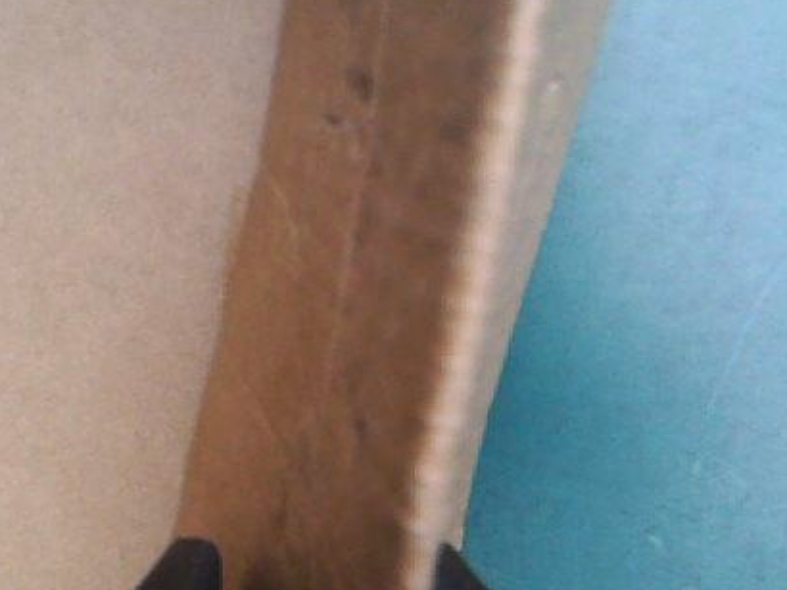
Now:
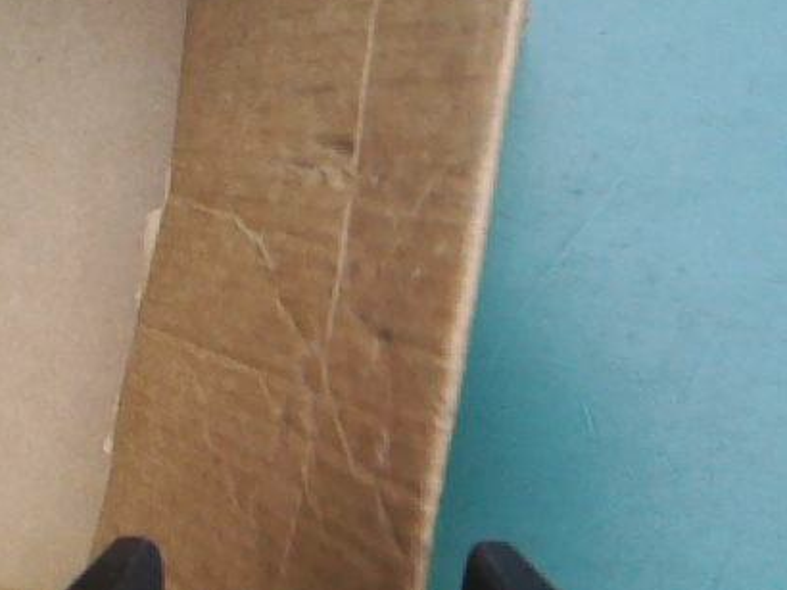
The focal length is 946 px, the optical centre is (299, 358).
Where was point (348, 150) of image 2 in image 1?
moved
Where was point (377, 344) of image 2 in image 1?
moved
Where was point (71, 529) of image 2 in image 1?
hidden
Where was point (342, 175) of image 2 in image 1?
moved
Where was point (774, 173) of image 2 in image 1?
out of view
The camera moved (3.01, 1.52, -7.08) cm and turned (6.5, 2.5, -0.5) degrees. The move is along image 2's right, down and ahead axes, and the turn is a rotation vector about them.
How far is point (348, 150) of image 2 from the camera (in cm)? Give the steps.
In image 1: it moved, so can't triangulate
Estimated depth ≈ 17.0 cm
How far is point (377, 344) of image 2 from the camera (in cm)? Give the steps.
In image 1: it moved, so can't triangulate
Estimated depth ≈ 15.9 cm
